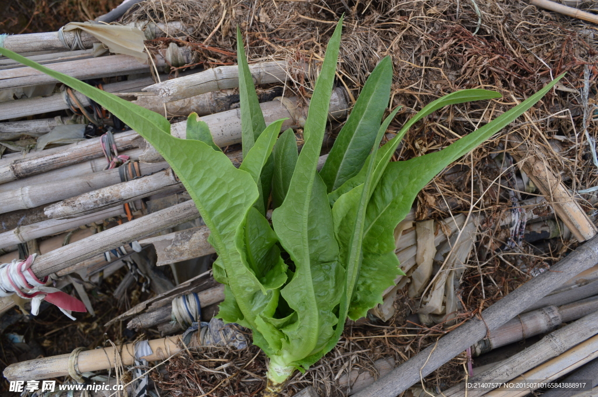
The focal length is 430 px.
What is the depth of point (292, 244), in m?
0.390
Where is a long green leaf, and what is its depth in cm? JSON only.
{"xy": [309, 231], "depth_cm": 39.6}
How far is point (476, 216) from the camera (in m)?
0.549
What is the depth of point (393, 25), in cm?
57.8
